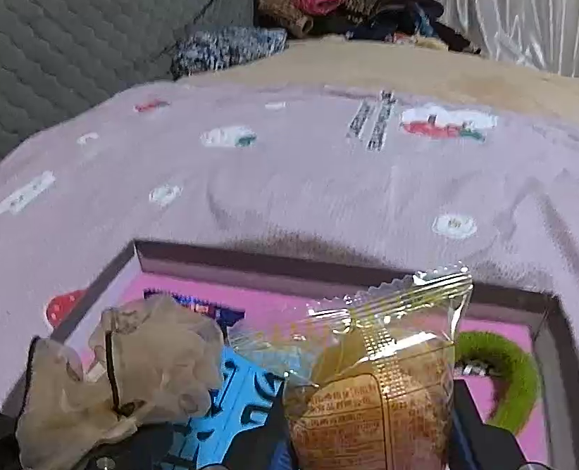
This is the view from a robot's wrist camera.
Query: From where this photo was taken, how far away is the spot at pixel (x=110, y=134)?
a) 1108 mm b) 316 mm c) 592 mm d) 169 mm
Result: c
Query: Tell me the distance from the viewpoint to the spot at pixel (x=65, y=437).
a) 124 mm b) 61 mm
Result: a
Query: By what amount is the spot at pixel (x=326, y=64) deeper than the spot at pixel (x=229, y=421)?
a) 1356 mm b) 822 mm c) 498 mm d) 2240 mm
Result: b
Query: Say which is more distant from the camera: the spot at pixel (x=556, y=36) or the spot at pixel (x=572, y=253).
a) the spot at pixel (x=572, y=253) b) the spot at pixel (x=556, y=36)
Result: b
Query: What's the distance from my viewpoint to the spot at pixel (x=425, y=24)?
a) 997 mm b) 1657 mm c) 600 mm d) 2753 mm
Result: b
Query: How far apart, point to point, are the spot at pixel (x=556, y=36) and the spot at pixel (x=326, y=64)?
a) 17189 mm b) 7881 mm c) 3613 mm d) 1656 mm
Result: d
